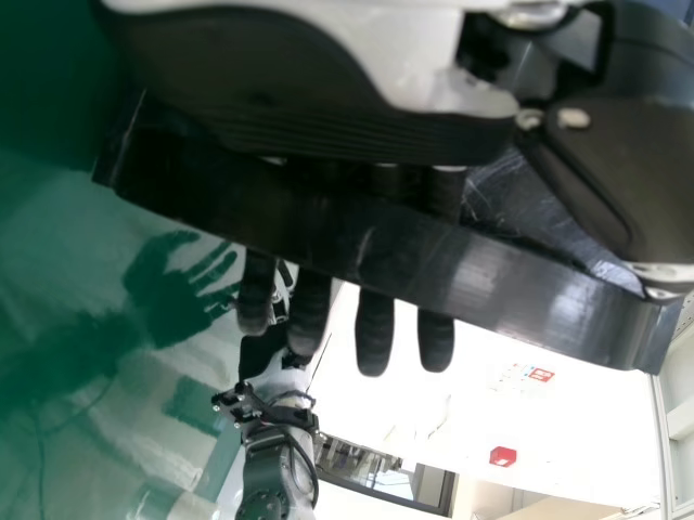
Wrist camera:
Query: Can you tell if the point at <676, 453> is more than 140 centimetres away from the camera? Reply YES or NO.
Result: NO
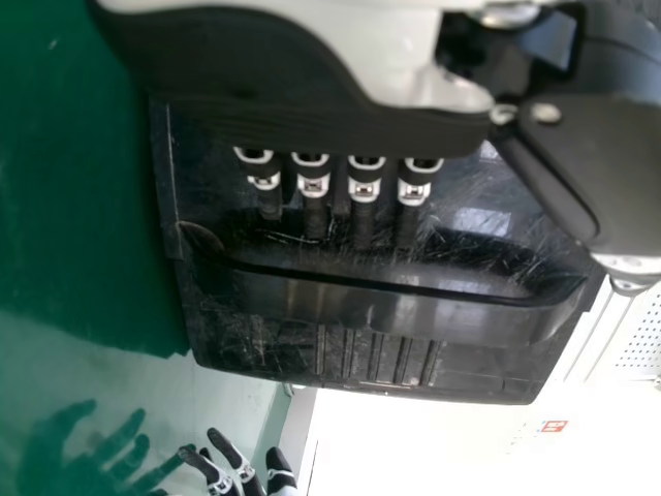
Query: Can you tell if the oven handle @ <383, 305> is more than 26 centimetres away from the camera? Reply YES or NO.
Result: NO
